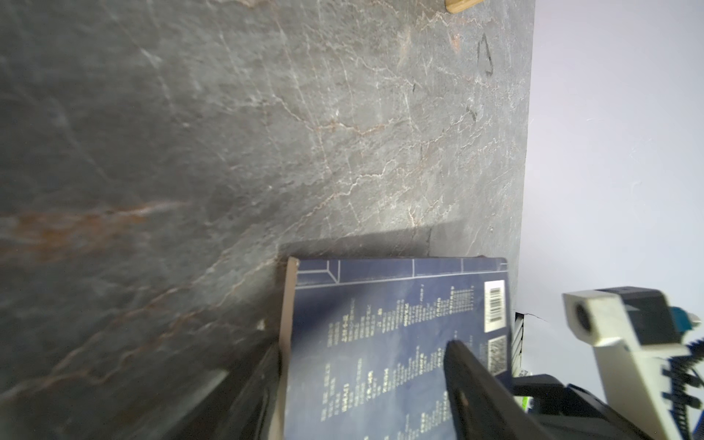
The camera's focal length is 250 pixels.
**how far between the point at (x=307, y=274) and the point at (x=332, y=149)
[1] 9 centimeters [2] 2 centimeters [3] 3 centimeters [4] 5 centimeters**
[4]

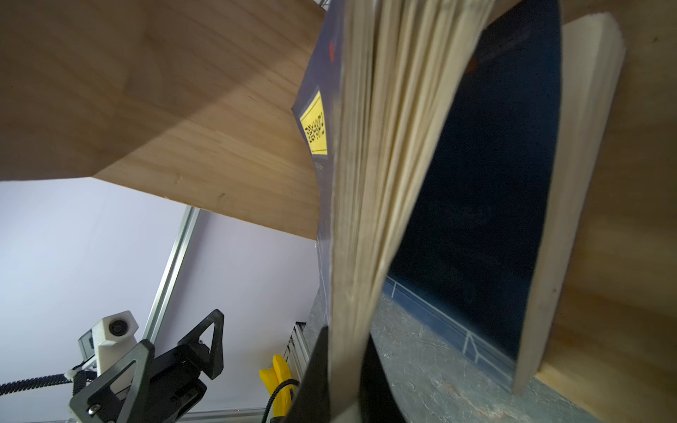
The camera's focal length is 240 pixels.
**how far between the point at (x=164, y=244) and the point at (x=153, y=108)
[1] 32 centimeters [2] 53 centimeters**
[2]

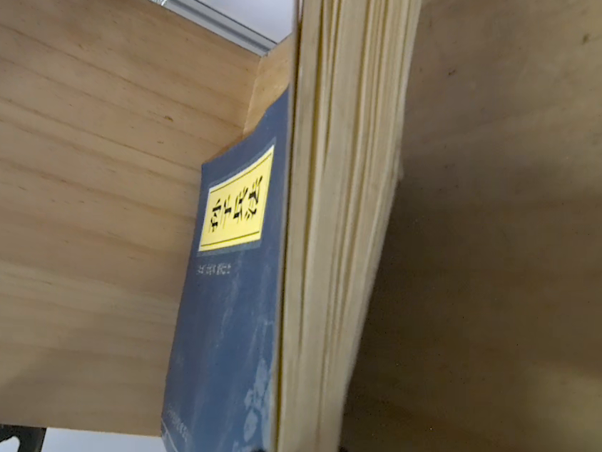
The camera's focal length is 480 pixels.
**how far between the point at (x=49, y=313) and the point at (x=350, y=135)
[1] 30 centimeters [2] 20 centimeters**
[2]

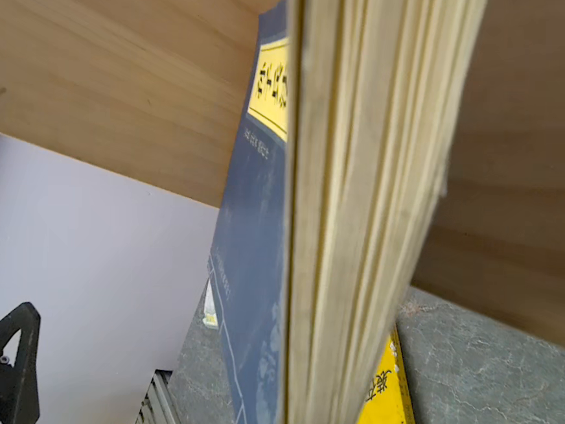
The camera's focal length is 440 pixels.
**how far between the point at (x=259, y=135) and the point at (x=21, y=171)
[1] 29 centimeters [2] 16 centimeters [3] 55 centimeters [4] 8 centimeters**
[3]

